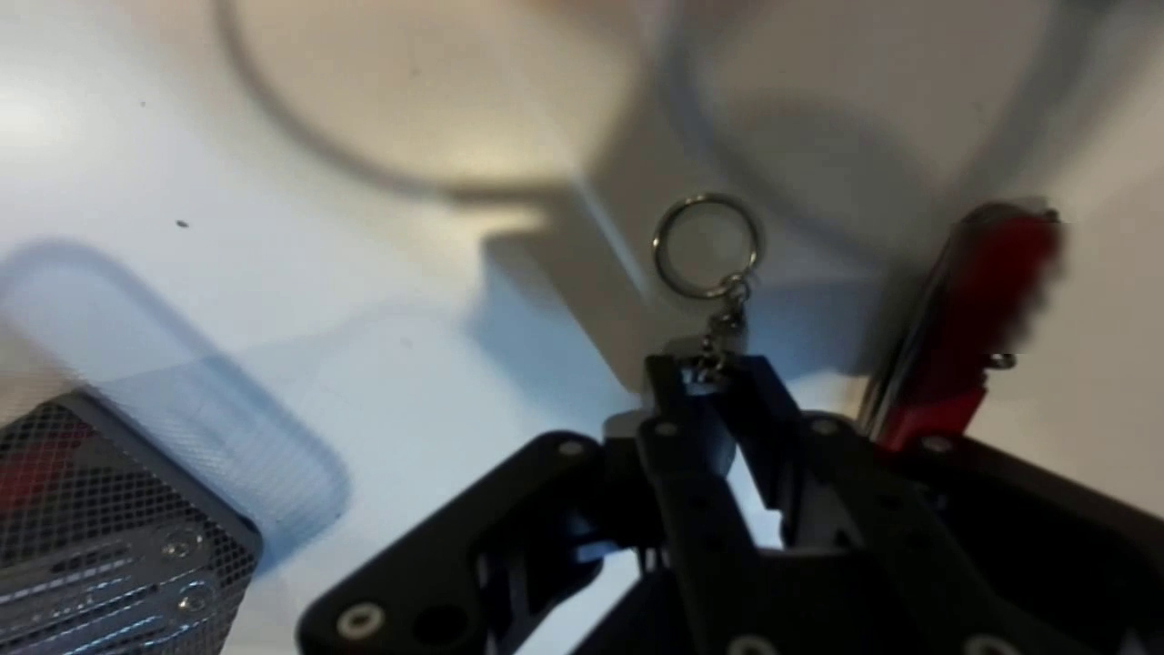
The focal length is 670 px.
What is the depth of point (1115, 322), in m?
0.17
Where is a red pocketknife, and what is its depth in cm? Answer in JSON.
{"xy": [974, 315], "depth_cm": 16.0}
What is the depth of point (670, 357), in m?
0.17
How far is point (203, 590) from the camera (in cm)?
17.3
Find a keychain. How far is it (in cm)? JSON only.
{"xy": [729, 307], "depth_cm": 16.7}
